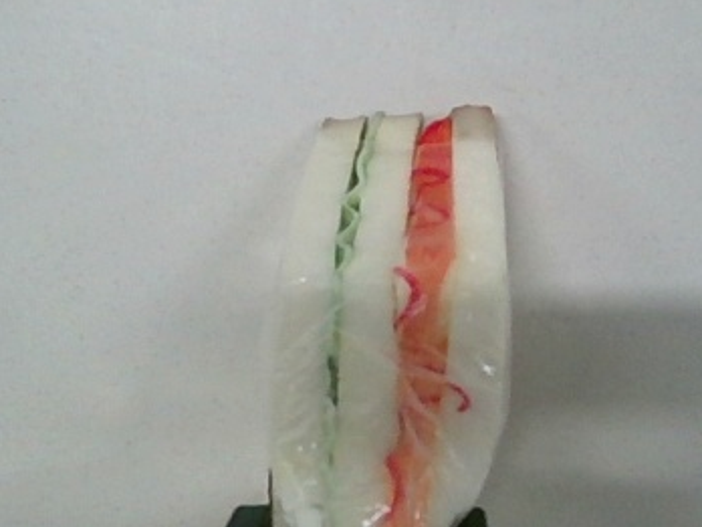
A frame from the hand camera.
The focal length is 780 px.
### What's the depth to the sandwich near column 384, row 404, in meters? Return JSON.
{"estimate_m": 0.147}

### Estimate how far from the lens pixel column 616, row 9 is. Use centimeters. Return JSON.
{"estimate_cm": 20.4}

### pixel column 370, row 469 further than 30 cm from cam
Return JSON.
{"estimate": false}

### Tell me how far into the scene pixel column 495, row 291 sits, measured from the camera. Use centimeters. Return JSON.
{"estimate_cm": 15.0}

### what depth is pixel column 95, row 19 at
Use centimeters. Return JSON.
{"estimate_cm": 21.8}

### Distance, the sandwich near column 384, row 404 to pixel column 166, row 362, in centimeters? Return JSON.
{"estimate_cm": 10.0}

